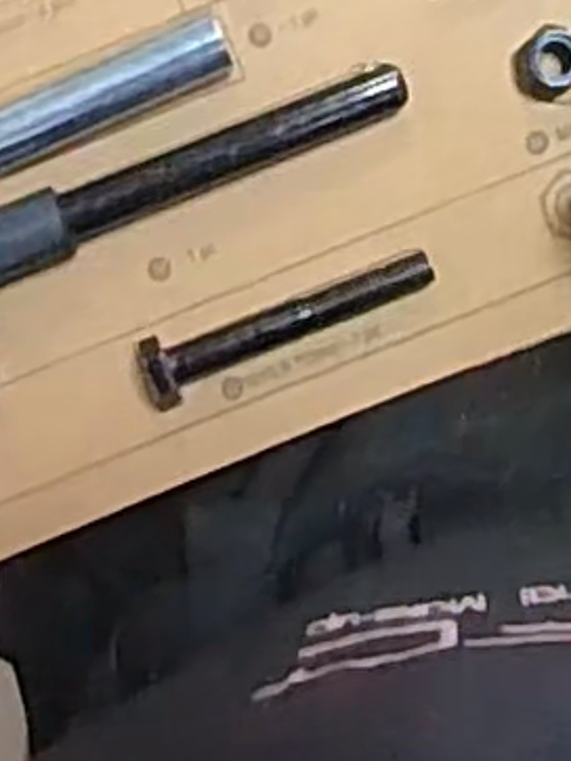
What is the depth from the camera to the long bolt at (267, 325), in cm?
32.6
